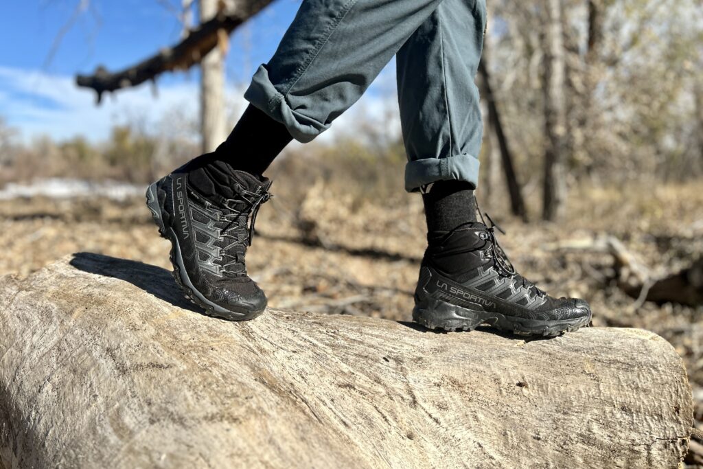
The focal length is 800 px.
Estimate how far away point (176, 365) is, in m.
1.155
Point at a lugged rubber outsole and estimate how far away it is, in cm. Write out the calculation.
Pixel: (497, 321)
Opposite edges: (412, 314), (585, 325)
Apparent size = √((585 − 412)² + (325 − 314)²) = 173 px
Real size ≈ 30.2 cm
Distance from the camera = focal length × real size ÷ apparent size = 800 × 30.2 ÷ 173 = 139.7 cm
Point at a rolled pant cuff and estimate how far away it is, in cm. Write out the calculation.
Pixel: (281, 108)
Opposite edges: (252, 82), (314, 137)
Apparent size = √((314 − 252)² + (137 − 82)²) = 83 px
Real size ≈ 12.7 cm
Distance from the camera = focal length × real size ÷ apparent size = 800 × 12.7 ÷ 83 = 122.4 cm
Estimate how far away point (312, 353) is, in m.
1.277
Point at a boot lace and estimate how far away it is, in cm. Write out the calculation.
Pixel: (503, 257)
Opposite edges: (476, 205), (539, 295)
Apparent size = √((539 − 476)² + (295 − 205)²) = 110 px
Real size ≈ 19.5 cm
Distance from the camera = focal length × real size ÷ apparent size = 800 × 19.5 ÷ 110 = 141.8 cm
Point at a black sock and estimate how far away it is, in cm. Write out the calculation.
Pixel: (254, 142)
Opposite edges: (226, 163), (280, 122)
Apparent size = √((280 − 226)² + (163 − 122)²) = 68 px
Real size ≈ 10.7 cm
Distance from the camera = focal length × real size ÷ apparent size = 800 × 10.7 ÷ 68 = 125.9 cm
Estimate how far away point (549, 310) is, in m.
1.388
